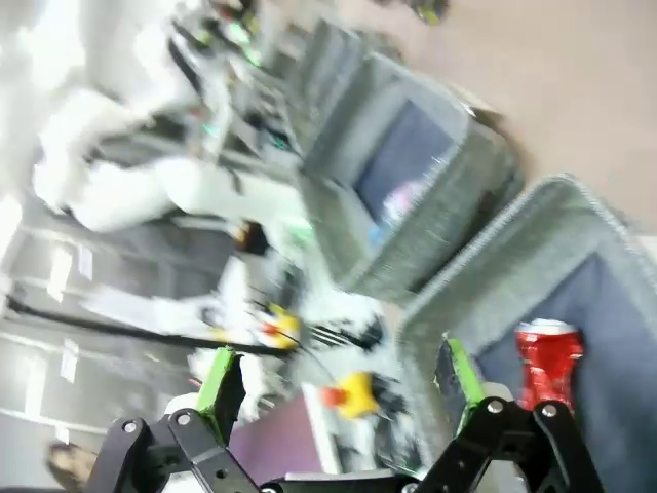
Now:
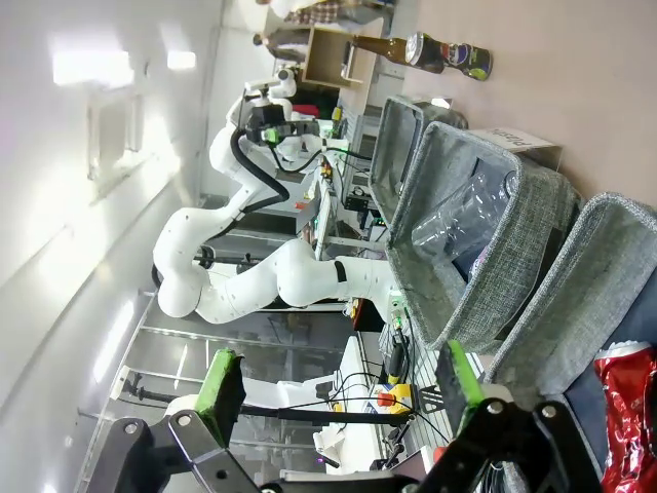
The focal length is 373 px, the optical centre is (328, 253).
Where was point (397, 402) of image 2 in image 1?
[284, 334]
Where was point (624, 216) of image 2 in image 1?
[573, 199]
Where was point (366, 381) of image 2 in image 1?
[253, 309]
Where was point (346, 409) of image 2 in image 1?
[230, 336]
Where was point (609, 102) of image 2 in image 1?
[572, 82]
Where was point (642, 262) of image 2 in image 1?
[574, 246]
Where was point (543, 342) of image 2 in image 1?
[459, 302]
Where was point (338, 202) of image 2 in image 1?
[236, 116]
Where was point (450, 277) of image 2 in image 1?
[357, 215]
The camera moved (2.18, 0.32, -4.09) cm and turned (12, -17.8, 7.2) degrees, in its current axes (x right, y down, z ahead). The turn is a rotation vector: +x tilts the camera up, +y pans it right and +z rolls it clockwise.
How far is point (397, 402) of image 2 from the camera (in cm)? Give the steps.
Match in image 1: (284, 334)
Lens distortion: too large to triangulate
Depth ≈ 90.7 cm
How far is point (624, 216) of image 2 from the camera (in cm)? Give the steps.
Match in image 1: (573, 199)
Lens distortion: too large to triangulate
Depth ≈ 21.7 cm
